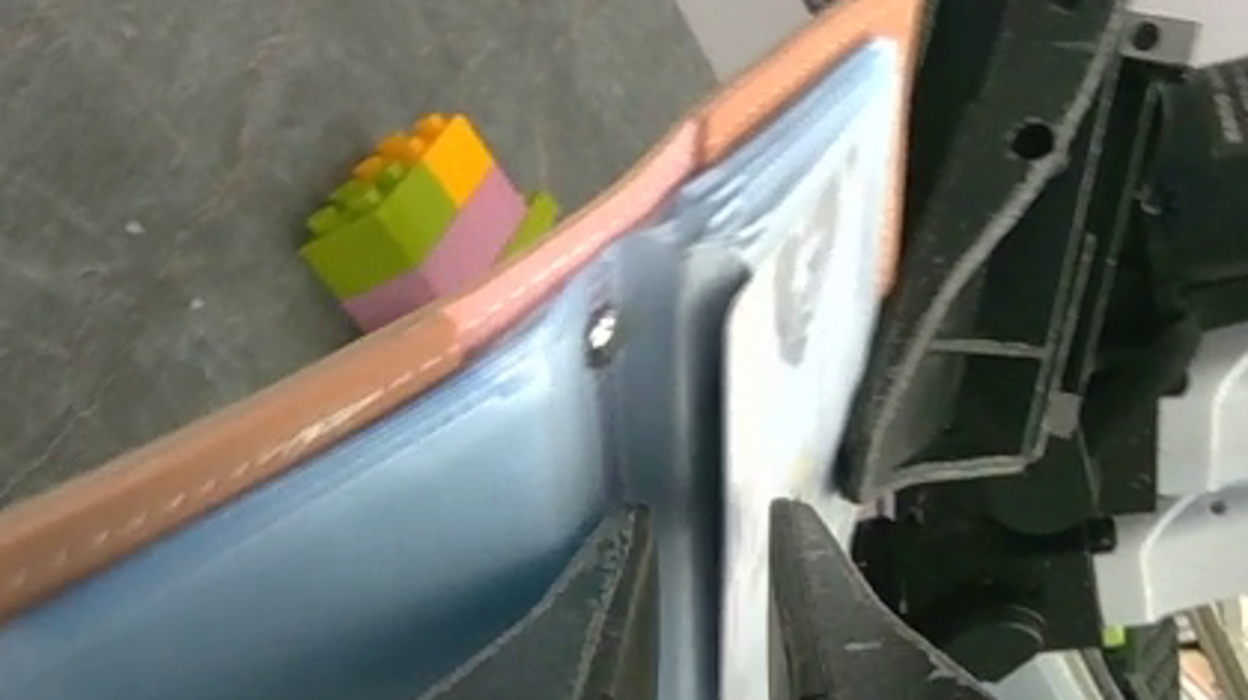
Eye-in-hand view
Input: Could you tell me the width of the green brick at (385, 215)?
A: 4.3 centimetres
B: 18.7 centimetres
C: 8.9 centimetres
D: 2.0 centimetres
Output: A
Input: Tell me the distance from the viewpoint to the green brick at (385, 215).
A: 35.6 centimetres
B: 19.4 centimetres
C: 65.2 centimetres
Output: A
